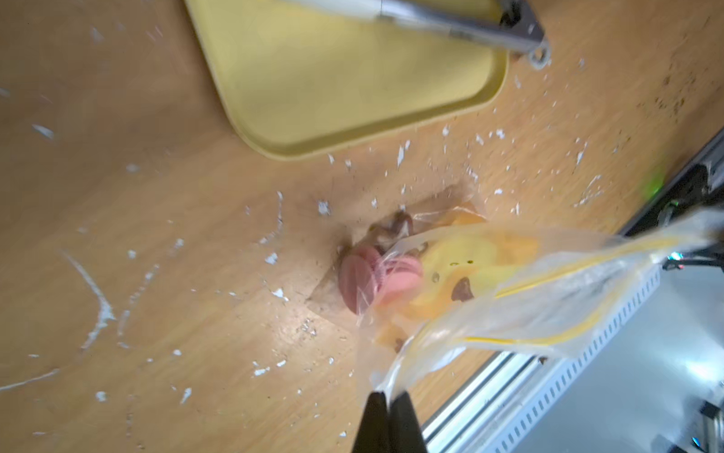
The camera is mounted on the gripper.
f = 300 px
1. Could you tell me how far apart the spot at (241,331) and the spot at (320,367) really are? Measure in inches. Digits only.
3
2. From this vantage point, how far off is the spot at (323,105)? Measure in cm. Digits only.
21
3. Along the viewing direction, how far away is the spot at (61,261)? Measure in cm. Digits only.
18
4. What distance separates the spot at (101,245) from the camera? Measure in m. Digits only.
0.19
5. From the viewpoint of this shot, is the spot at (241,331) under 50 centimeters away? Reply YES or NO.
YES.
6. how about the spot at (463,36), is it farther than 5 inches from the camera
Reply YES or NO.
YES.
